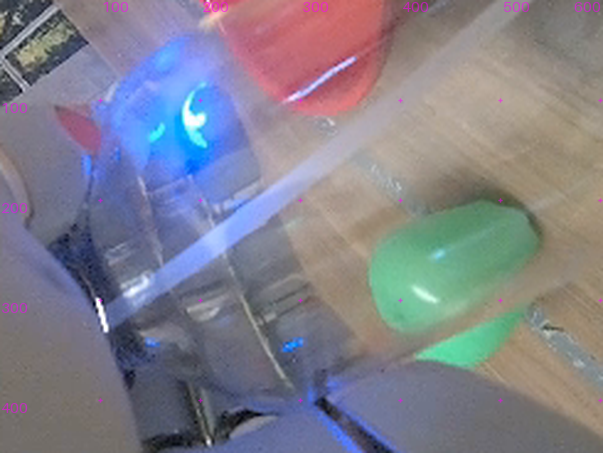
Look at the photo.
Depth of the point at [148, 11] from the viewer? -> 0.570 meters
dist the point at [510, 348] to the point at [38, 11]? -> 0.886 meters
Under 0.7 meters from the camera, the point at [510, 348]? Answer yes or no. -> yes
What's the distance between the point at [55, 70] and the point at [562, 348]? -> 0.798 meters
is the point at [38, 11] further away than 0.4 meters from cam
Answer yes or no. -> yes
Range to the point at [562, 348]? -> 0.337 meters
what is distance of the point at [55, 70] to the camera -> 0.857 meters
